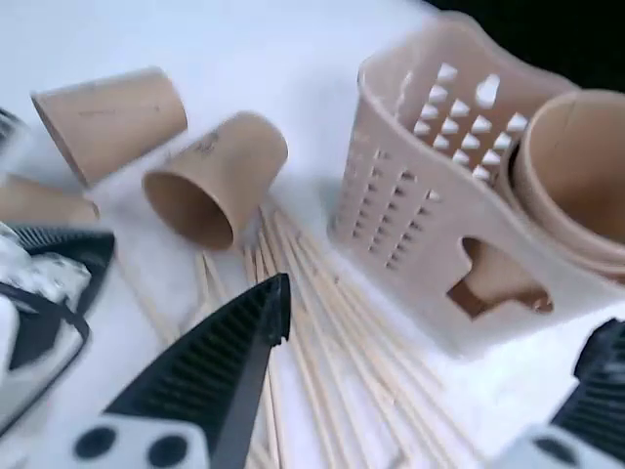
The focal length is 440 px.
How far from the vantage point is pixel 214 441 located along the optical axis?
0.076 meters

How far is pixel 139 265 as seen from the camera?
32.8 cm

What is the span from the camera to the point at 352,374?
297 millimetres

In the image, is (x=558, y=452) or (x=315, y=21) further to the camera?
(x=315, y=21)

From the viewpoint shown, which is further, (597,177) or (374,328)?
(374,328)

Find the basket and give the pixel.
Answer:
(410, 195)

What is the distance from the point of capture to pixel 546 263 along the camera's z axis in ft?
0.586

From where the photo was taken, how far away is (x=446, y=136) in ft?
0.957

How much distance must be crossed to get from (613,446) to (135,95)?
0.321 meters

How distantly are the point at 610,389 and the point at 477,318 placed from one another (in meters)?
0.177

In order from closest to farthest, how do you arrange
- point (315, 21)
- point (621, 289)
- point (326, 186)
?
point (621, 289) < point (326, 186) < point (315, 21)

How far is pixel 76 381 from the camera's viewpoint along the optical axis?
0.286 metres

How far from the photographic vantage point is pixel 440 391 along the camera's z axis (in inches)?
11.60

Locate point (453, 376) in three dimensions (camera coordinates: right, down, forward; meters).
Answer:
(0.099, 0.100, 0.300)

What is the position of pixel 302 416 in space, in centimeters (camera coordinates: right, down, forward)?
(-0.3, 12.1, 28.5)

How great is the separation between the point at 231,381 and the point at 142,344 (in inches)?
9.24

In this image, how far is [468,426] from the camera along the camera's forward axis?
0.936ft

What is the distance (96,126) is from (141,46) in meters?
0.208
